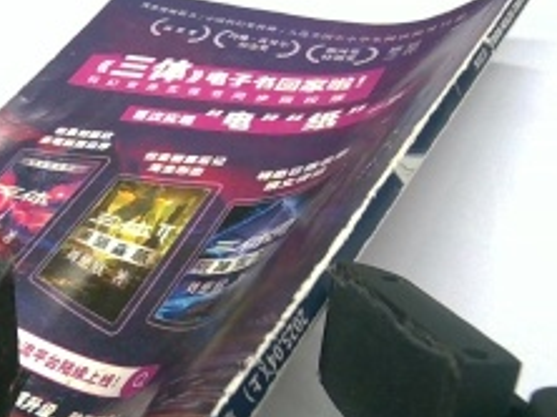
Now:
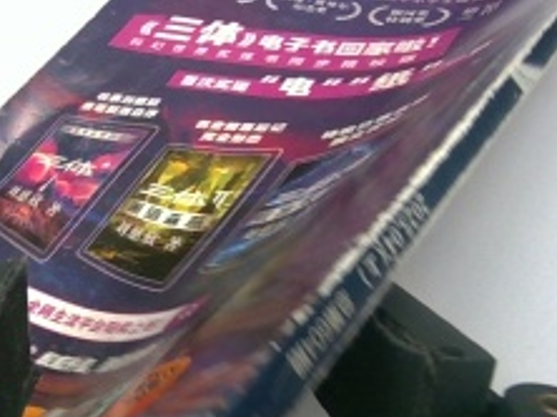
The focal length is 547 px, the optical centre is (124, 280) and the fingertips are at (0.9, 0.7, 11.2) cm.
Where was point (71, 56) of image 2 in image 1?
[32, 94]
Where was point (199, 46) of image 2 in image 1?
[151, 82]
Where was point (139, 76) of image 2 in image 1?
[94, 112]
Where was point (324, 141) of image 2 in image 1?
[260, 183]
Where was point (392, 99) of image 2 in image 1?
[321, 144]
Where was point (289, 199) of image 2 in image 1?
[228, 251]
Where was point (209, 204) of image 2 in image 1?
[153, 237]
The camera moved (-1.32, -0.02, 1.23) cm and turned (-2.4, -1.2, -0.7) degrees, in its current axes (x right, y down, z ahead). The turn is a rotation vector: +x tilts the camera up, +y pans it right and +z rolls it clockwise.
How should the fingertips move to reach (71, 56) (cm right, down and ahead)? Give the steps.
Match in image 1: (32, 94)
Lens distortion: small
Corrected for the turn = (32, 94) rotated by (2.4, 1.2, 0.7) degrees = (45, 68)
Disparity in x = 45 - 71 = -26 px
Pixels from centre = 45 - 124 = -79 px
Depth = (focal length * move right - pixels from centre * move ahead) / disparity = (547 * (-1.32) - (-79) * 1.23) / (-26) = (-722.04 - (-97.17)) / (-26) = -624.87 / (-26) = 24.0 cm
Right of the camera = (x - centre x) * depth / focal length = (71 - 124) * 24.0 / 547 = -2.3 cm
Down from the camera = (y - centre y) * depth / focal length = (56 - 280) * 24.0 / 547 = -9.8 cm
From the fingertips = (right, down, depth) - fingertips = (-2.3, -9.8, 24.0) - (0.9, 0.7, 11.2) = (-3.2, -10.5, 12.8) cm
Is that point where the fingertips would close? no
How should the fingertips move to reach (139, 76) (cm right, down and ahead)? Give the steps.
Match in image 1: (94, 112)
Lens distortion: small
Corrected for the turn = (94, 112) rotated by (2.4, 1.2, 0.7) degrees = (107, 86)
Disparity in x = 107 - 139 = -32 px
Pixels from centre = 107 - 124 = -17 px
Depth = (focal length * move right - pixels from centre * move ahead) / disparity = (547 * (-1.32) - (-17) * 1.23) / (-32) = (-722.04 - (-20.91)) / (-32) = -701.13 / (-32) = 21.9 cm
Right of the camera = (x - centre x) * depth / focal length = (139 - 124) * 21.9 / 547 = 0.6 cm
Down from the camera = (y - centre y) * depth / focal length = (76 - 280) * 21.9 / 547 = -8.2 cm
From the fingertips = (right, down, depth) - fingertips = (0.6, -8.2, 21.9) - (0.9, 0.7, 11.2) = (-0.3, -8.9, 10.7) cm
Is that point where the fingertips would close? no
